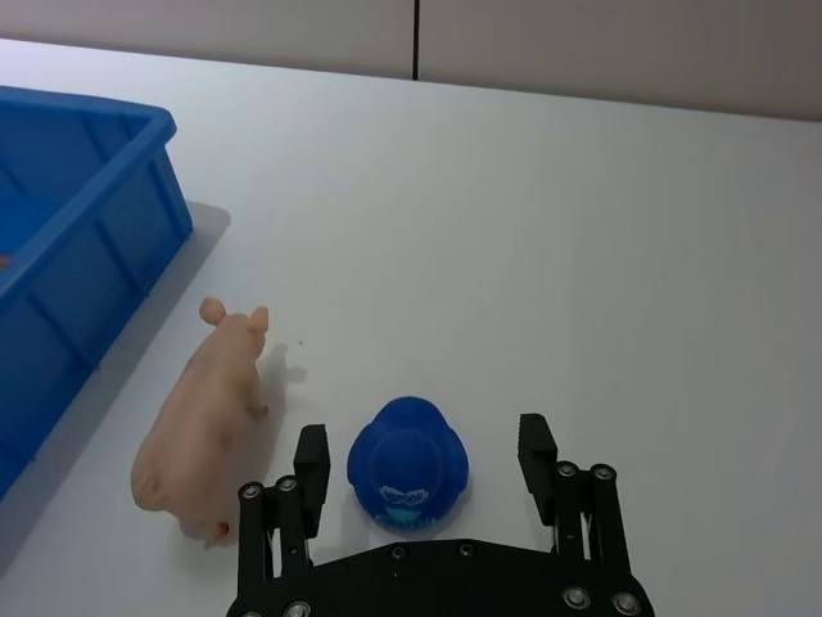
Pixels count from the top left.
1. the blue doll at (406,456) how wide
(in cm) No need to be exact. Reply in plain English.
I'd say 4 cm.
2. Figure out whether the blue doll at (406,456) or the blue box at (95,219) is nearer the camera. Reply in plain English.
The blue doll.
